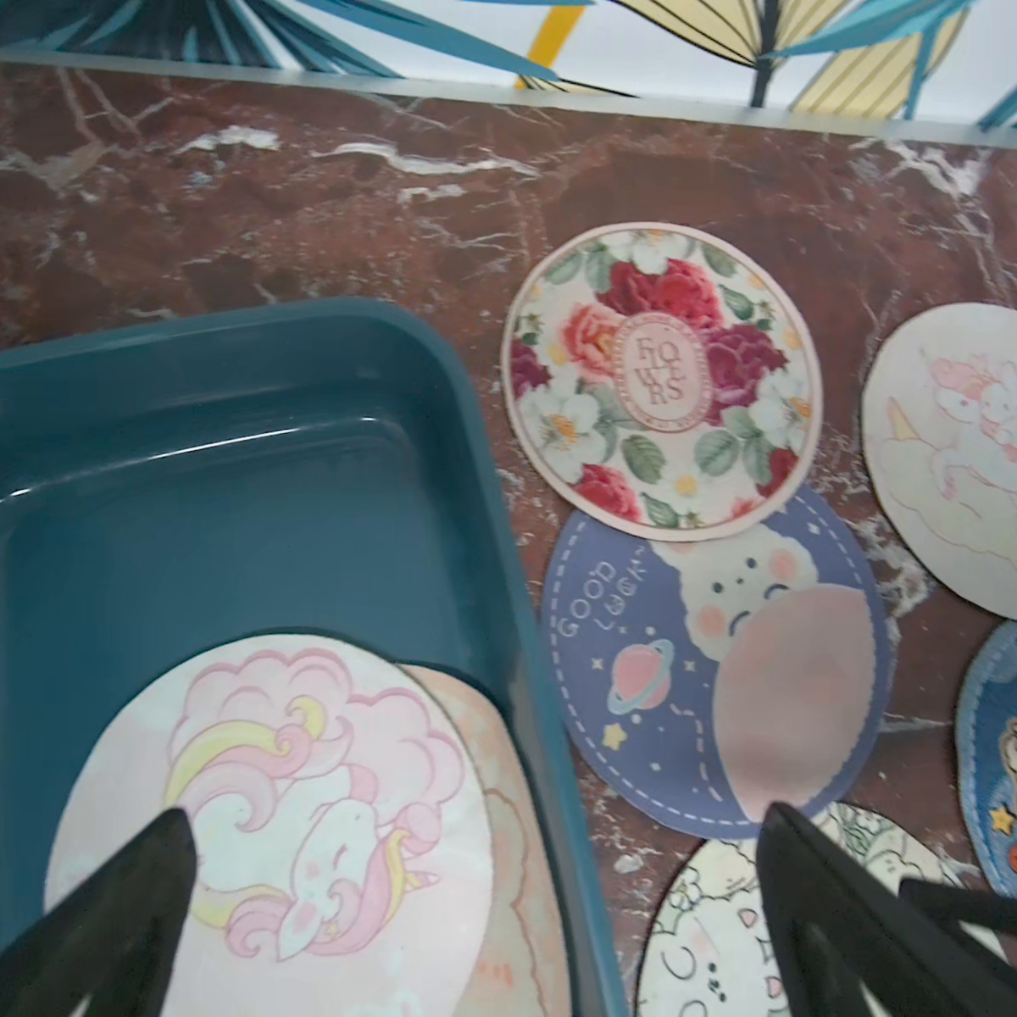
Question: Of right or left, which half of the picture contains the pink unicorn coaster near [1010, 450]?
Answer: right

Question: With col = int(2 * x / width), which index would the pink unicorn coaster near [1010, 450] get, column 1 or column 0?
Answer: column 1

